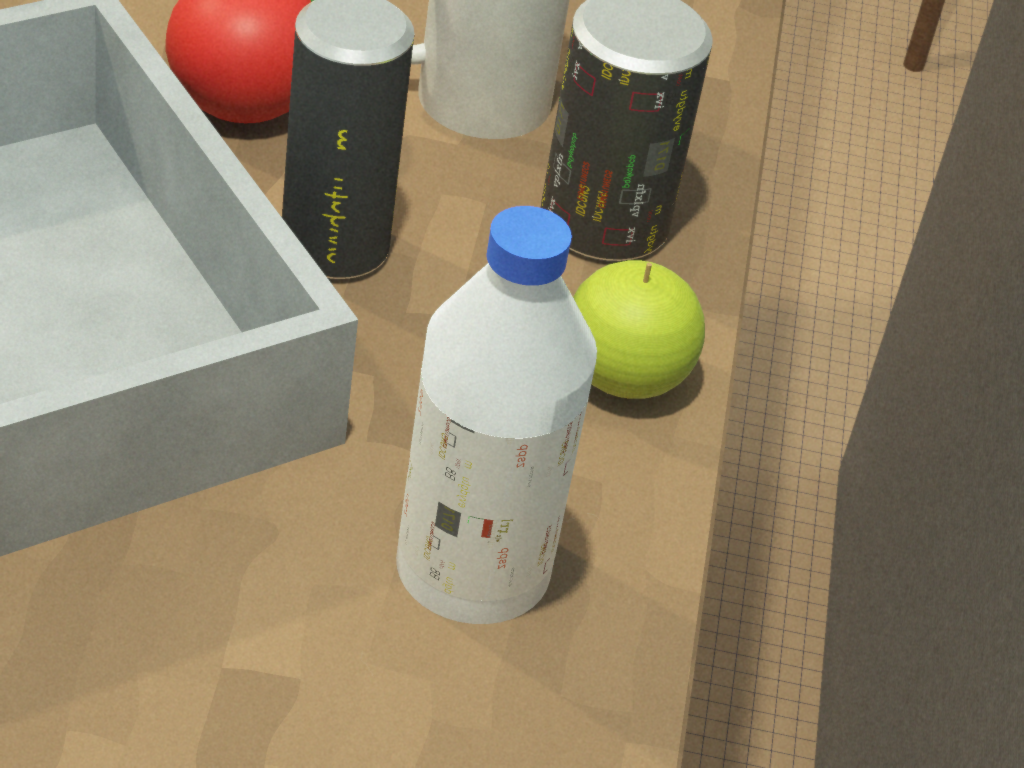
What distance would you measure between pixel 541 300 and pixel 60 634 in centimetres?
24.2

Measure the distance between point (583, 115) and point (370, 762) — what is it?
33.9 cm

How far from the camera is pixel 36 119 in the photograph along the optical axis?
3.608ft

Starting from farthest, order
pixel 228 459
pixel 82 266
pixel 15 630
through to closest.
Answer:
pixel 82 266, pixel 228 459, pixel 15 630

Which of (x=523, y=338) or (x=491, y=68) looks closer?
(x=523, y=338)

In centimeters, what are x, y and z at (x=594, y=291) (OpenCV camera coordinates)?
(3.7, -4.2, 100.2)

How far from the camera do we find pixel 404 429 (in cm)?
99.7

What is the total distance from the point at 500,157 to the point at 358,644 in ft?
1.097

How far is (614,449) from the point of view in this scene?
100.5 centimetres

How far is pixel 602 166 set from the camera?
105.5 cm

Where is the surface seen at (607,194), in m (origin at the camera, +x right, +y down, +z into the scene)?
(0.046, -0.091, 1.065)

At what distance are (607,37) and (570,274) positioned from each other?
12.5 centimetres

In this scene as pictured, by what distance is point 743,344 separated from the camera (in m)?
2.485

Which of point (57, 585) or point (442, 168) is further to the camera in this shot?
point (442, 168)

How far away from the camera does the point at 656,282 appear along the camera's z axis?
1.000 meters

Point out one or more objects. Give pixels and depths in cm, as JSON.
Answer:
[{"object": "can", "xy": [625, 123], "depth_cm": 103.5}]

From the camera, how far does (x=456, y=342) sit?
836 mm

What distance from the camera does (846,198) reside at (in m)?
2.701
